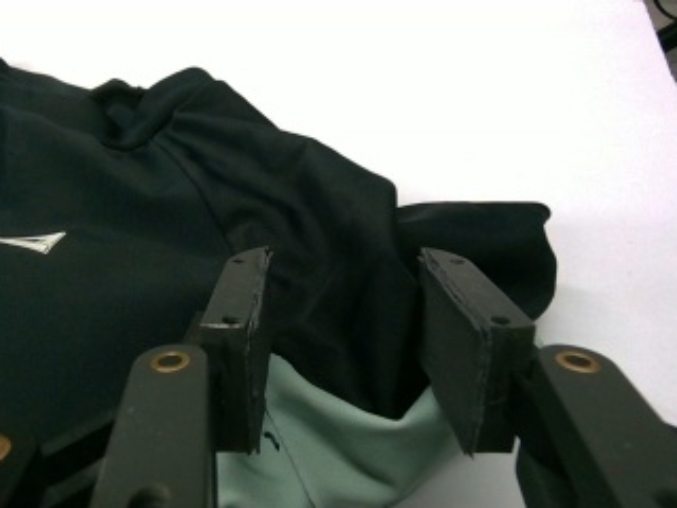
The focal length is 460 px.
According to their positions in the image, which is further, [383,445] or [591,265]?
[591,265]

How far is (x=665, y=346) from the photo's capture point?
13.8 centimetres

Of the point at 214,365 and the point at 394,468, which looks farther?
the point at 394,468

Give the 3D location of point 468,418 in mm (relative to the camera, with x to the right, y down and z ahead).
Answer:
(21, 27, 78)

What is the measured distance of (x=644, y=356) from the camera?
137 mm

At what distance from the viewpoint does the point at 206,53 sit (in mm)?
244

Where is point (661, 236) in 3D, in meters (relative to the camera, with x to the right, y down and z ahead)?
(0.108, -0.006, 0.162)

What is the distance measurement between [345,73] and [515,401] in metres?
0.192

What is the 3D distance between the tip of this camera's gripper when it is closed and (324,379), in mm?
25

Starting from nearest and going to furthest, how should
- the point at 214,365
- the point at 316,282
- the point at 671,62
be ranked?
1. the point at 214,365
2. the point at 316,282
3. the point at 671,62

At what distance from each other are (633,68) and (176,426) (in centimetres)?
24.6

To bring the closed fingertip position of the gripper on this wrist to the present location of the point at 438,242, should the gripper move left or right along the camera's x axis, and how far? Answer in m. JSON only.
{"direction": "right", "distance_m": 0.029}

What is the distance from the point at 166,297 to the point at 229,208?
0.133 feet

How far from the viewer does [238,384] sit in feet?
0.239

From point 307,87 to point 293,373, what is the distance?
154 millimetres

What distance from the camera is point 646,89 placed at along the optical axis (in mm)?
208

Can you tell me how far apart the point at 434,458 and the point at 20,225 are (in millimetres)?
168

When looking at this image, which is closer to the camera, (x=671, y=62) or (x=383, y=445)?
(x=383, y=445)

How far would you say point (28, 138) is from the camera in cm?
18.2

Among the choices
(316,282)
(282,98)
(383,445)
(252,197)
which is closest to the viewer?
(383,445)

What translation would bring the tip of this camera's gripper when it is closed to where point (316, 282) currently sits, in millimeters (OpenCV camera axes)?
(-7, 2, 25)

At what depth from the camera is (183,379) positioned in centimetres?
6.3

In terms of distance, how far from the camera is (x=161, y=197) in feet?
0.554

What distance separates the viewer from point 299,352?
4.66 inches

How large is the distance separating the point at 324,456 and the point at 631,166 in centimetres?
15.9

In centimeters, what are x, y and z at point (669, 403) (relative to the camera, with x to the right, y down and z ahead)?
(8.8, 4.0, 12.9)

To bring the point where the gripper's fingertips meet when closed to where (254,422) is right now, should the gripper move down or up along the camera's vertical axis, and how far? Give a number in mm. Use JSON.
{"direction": "down", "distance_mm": 22}
